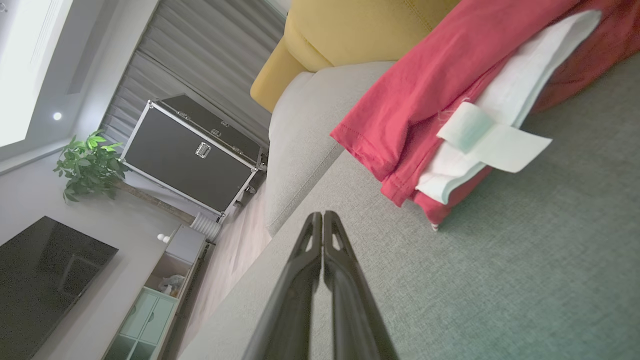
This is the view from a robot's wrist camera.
> Please tell me whether the black case at 195,150 or pixel 254,24 is farther from the camera.
pixel 254,24
> Does the gap between the lens and pixel 210,56 exceed 6 meters?
no
> How much distance lies between pixel 210,56 and pixel 108,237, point to point? Round it.
approximately 2.5 meters
